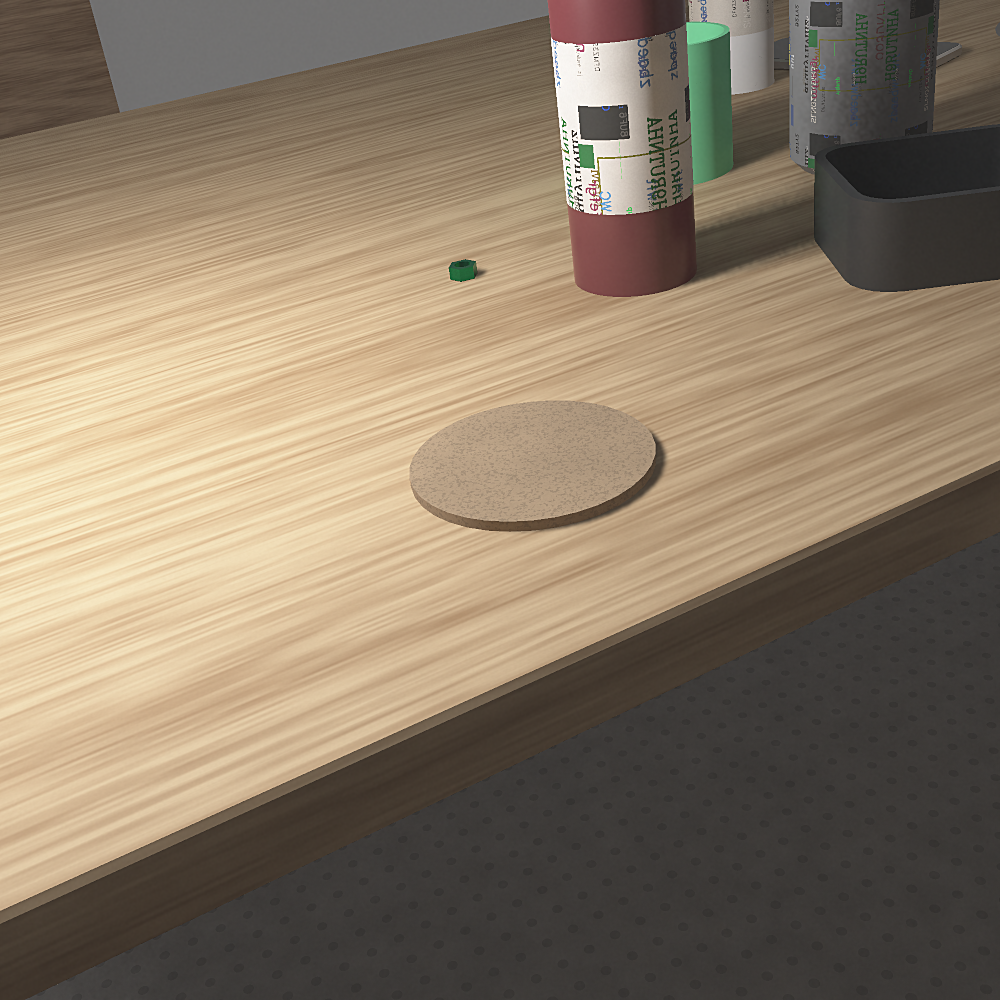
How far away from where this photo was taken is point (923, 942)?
1371mm

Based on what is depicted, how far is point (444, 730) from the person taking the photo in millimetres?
339

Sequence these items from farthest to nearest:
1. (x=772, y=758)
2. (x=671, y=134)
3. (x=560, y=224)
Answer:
(x=772, y=758), (x=560, y=224), (x=671, y=134)

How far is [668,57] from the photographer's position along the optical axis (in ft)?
1.749

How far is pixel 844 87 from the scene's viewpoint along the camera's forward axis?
2.180 ft

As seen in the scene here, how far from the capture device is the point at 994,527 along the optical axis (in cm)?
42.6

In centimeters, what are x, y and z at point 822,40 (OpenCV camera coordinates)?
(17.2, -24.6, 65.9)

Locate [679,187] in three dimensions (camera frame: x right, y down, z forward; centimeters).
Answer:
(8.2, -14.3, 56.4)

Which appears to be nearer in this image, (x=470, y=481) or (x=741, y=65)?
(x=470, y=481)

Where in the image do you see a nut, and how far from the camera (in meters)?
(463,270), 0.624 meters

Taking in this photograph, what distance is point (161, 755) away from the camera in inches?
13.26

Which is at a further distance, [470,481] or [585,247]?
[585,247]

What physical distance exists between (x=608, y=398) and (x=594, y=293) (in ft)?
0.375

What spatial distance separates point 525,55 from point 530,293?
0.590m

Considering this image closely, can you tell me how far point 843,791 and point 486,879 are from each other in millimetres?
470

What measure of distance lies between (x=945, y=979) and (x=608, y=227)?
1083mm

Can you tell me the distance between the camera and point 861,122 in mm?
671

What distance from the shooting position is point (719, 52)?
69.3cm
